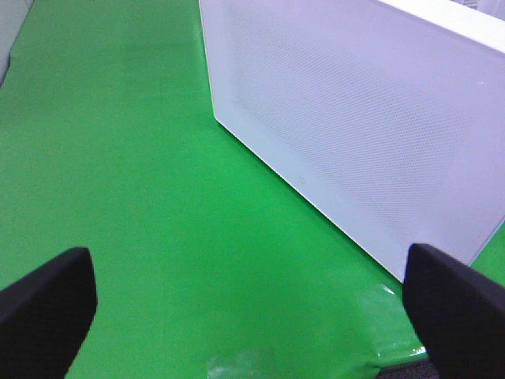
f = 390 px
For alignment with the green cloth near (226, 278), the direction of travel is left.
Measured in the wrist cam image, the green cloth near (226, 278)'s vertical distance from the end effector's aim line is 167 millimeters down.
